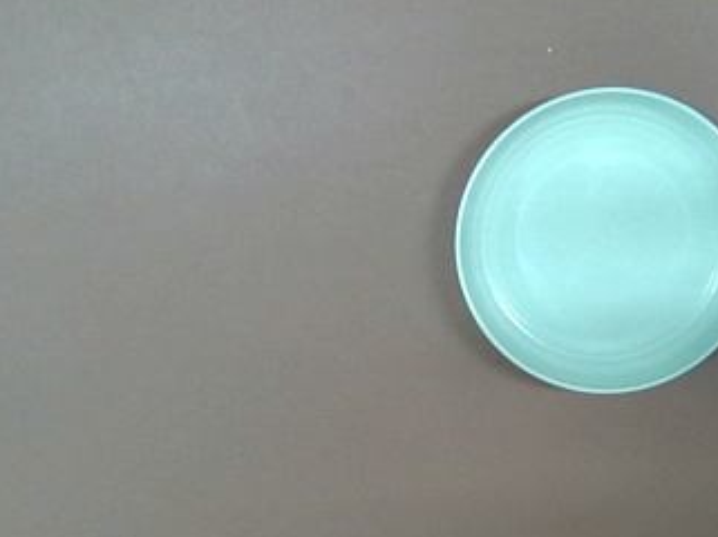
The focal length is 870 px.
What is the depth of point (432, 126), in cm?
53.2
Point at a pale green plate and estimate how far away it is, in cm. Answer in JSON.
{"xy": [611, 215], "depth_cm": 53.2}
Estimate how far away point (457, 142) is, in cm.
53.3
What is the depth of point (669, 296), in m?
0.53
